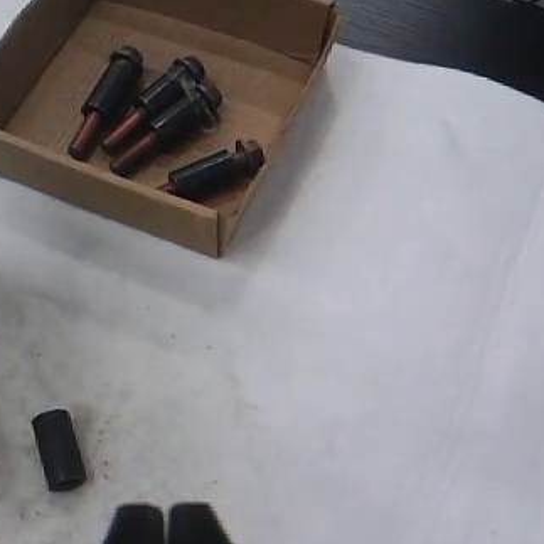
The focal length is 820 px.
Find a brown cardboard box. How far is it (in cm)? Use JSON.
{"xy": [261, 34], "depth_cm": 47.6}
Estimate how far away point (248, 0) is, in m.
0.462
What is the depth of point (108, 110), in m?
0.453
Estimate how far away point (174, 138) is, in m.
0.451
